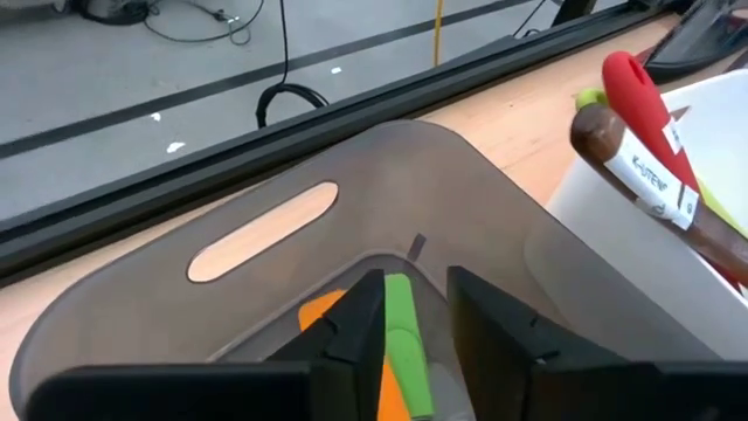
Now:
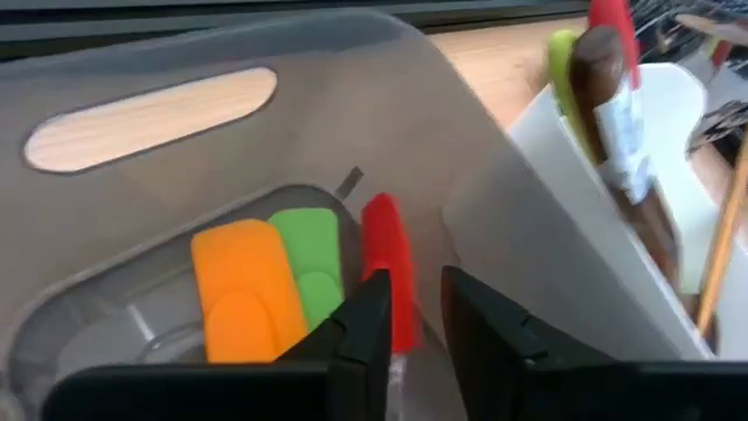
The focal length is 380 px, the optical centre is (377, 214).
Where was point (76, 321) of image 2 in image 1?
hidden
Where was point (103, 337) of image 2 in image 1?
hidden
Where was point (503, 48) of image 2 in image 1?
[558, 83]
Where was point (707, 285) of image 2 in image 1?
out of view
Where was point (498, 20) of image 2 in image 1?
[549, 59]
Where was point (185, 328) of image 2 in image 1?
hidden
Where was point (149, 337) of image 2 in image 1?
hidden
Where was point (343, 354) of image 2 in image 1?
on the gripper
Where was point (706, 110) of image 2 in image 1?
out of view
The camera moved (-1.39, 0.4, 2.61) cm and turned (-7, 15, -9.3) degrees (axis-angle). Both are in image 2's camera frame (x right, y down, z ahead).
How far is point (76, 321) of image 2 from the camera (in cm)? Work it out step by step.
Same point in image 1: hidden, so can't triangulate
Estimated depth ≈ 11.3 cm
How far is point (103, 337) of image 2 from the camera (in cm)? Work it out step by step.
Same point in image 1: hidden, so can't triangulate
Estimated depth ≈ 11.5 cm
